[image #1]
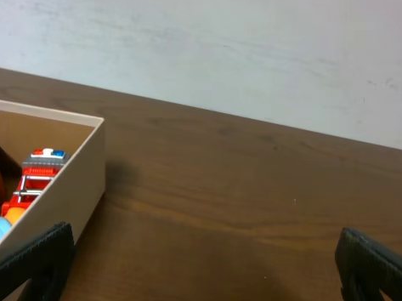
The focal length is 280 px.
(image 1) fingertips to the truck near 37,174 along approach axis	146 millimetres
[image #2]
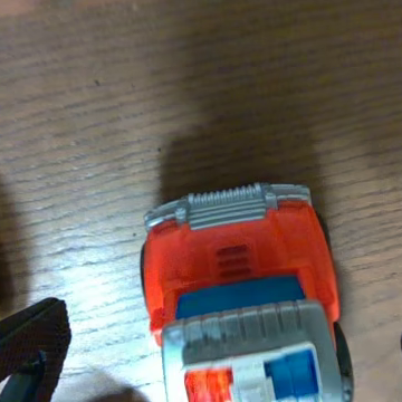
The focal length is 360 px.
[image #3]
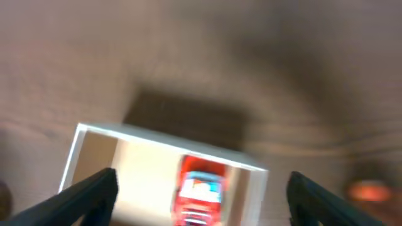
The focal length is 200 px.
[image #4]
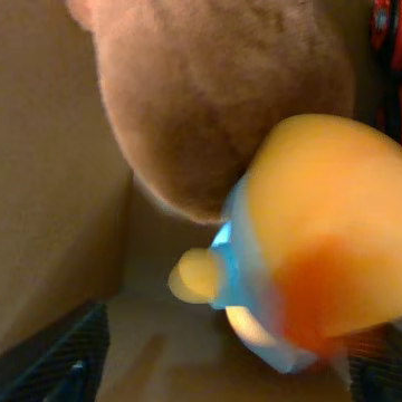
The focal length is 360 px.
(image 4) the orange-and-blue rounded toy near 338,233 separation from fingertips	43 millimetres
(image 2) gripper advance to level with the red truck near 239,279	8 millimetres
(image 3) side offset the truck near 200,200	right 1 millimetre
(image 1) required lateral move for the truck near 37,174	left
